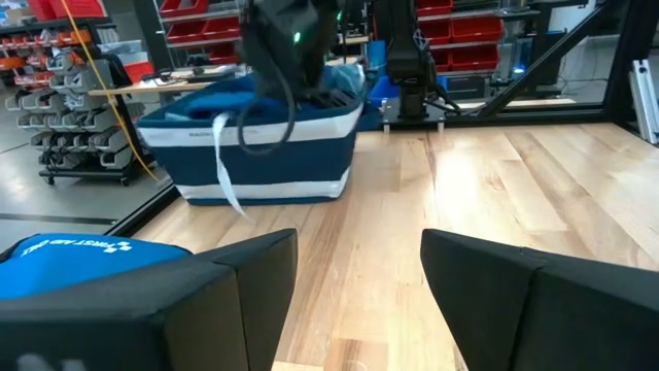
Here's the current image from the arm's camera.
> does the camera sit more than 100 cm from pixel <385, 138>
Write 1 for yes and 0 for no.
0
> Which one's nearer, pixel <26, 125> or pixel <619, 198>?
pixel <619, 198>
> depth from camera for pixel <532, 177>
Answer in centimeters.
45.2 cm
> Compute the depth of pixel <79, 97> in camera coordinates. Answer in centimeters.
221.8 cm
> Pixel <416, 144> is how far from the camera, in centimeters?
61.8 cm
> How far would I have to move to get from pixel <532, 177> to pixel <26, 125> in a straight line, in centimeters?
319.6 cm
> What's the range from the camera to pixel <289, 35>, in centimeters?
32.8 cm
